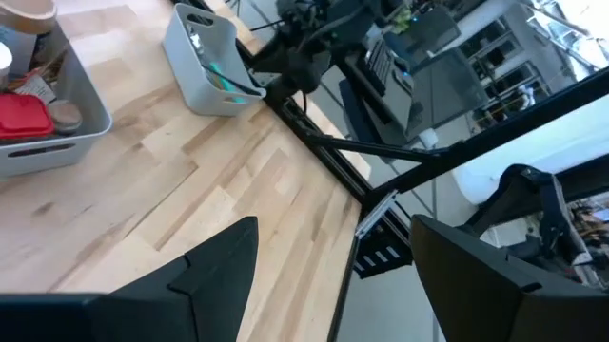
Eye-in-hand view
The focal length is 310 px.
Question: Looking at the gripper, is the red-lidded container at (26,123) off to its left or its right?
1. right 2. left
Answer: 2.

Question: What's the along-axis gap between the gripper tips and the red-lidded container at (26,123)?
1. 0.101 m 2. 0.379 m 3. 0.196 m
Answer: 3.

